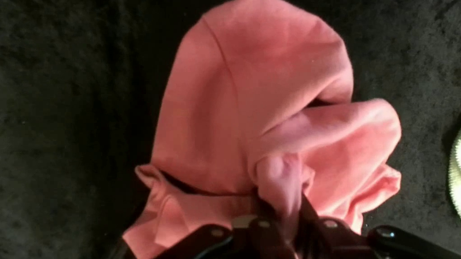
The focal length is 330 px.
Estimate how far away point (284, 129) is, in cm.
14.3
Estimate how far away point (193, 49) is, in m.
0.149
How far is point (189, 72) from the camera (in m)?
0.153
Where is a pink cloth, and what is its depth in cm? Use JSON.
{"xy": [245, 139], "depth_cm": 14.5}
